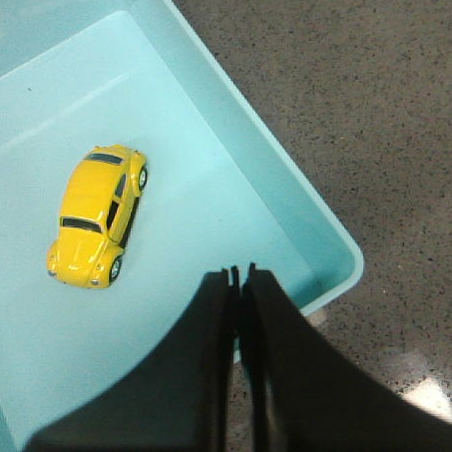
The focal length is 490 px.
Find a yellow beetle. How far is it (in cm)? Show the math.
Location: (107, 183)
Edges: (75, 285), (118, 145)
Apparent size = √((118 - 75)² + (285 - 145)²) = 146 px
True size ≈ 10.2 cm
Distance = focal length × true size / apparent size = 490 × 10.2 / 146 = 34.2 cm
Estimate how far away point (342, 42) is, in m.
0.40
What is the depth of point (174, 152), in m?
0.37
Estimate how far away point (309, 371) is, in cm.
7.4
